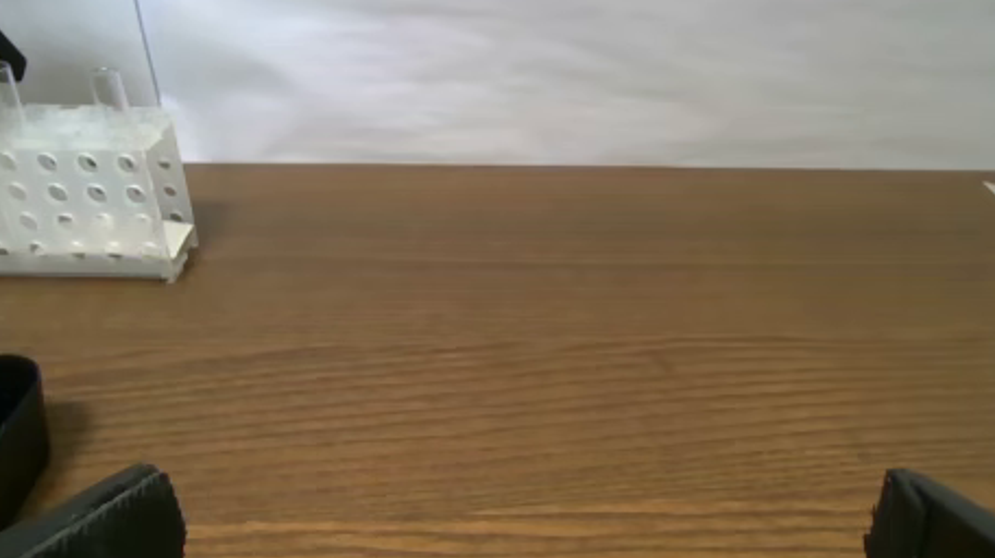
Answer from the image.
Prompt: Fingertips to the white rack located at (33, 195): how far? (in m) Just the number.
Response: 0.431

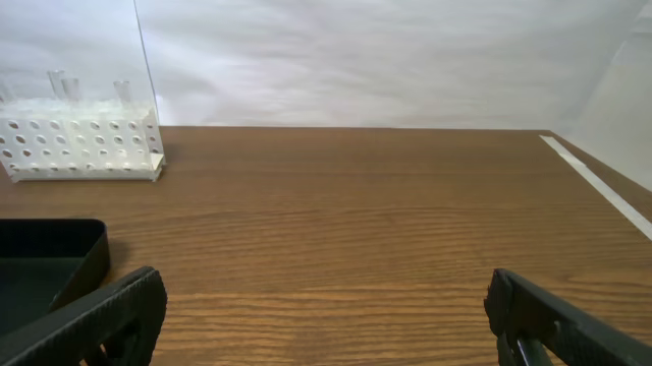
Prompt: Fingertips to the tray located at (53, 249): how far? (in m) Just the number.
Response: 0.345

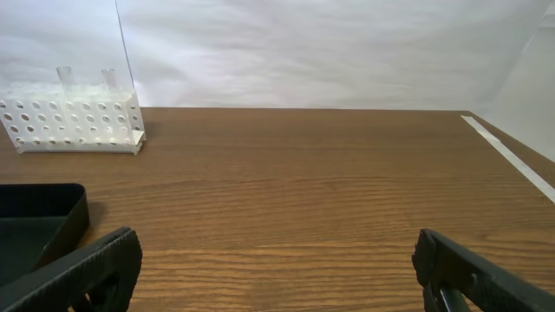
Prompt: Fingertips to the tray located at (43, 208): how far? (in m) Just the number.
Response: 0.345

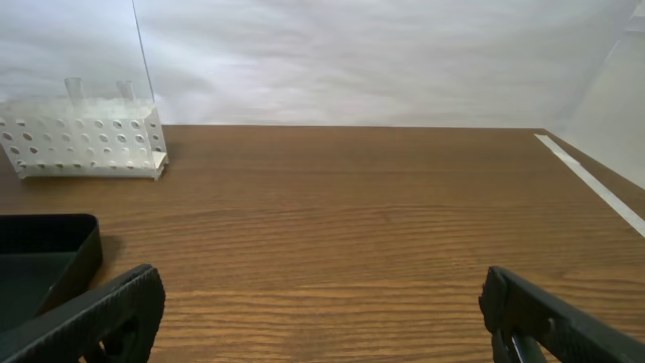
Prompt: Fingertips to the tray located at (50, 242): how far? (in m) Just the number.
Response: 0.343

